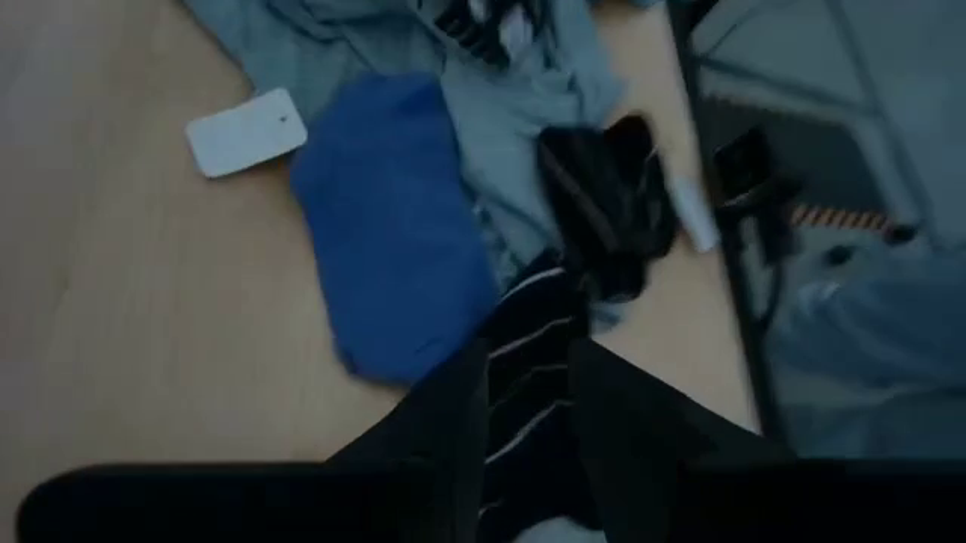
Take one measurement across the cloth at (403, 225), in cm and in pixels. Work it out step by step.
True span ≈ 7.8 cm
Opposite edges: (316, 250), (468, 207)
Apparent span = √((468 − 316)² + (250 − 207)²) = 158 px
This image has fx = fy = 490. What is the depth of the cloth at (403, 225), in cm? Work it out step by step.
Depth = focal length × true span / apparent span = 490 × 7.8 / 158 = 24.2 cm
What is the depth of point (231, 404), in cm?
19.3
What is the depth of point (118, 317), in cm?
19.1
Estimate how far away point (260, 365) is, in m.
0.202
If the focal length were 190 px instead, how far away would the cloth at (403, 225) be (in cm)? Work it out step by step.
Depth = focal length × true span / apparent span = 190 × 7.8 / 158 = 9.4 cm
